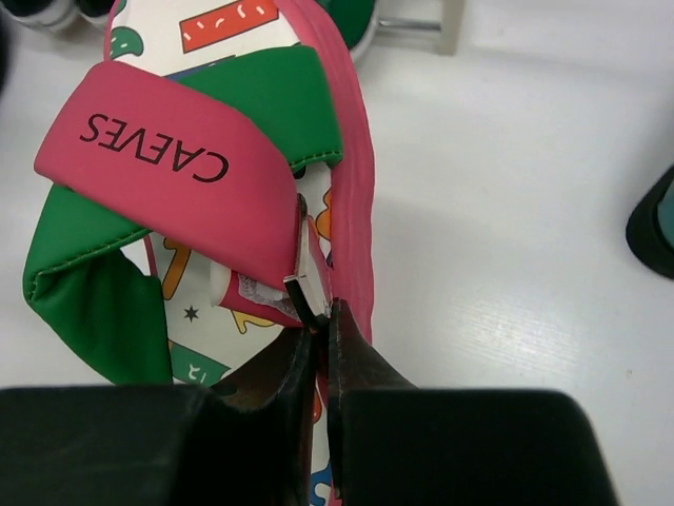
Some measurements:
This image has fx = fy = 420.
Input: Say which is nearer to the lens: the spot at [285, 270] or the spot at [108, 347].
Output: the spot at [285, 270]
Input: How much is the distance from the spot at [108, 347] to the spot at [285, 270]? Measure in centimetres.
Output: approximately 7.5 centimetres
Input: What's the distance from my viewpoint to the spot at [203, 118]? Measure in centimetres.
Output: approximately 11.9 centimetres
